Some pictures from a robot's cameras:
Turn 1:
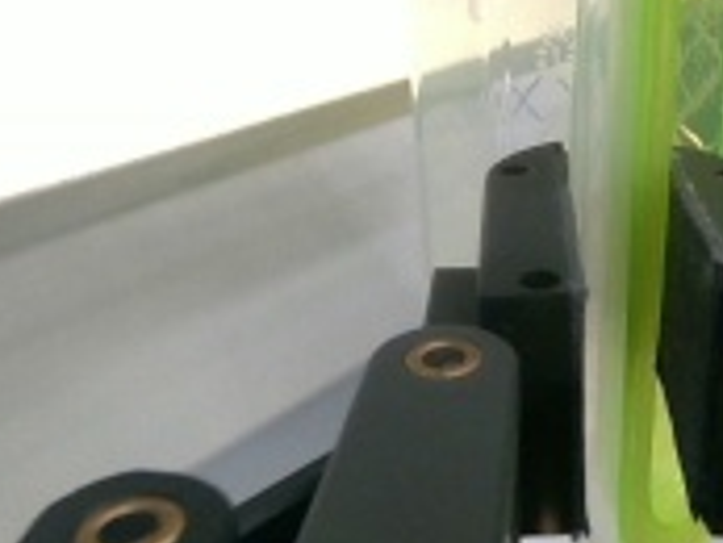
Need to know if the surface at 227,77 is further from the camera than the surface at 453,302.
yep
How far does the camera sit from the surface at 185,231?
about 377 mm
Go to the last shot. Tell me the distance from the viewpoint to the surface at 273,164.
about 410 mm
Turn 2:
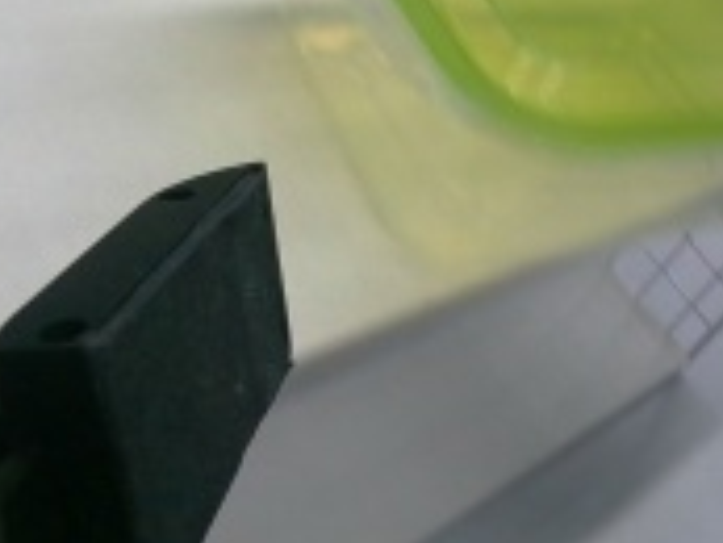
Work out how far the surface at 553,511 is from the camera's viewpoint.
about 395 mm
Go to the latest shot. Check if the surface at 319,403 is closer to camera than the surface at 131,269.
nope
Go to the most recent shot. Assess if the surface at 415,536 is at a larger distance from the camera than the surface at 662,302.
nope
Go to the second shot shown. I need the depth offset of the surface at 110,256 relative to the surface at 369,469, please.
about -288 mm
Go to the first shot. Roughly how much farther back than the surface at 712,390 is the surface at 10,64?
about 303 mm
